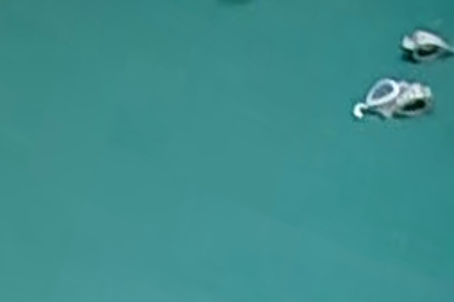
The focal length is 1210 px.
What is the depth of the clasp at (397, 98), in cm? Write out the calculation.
Opposite edges: (353, 104), (433, 104)
Actual size: about 2.5 cm
Apparent size = 433 - 353 = 80 px
Distance = focal length * actual size / apparent size = 1210 * 2.5 / 80 = 37.8 cm
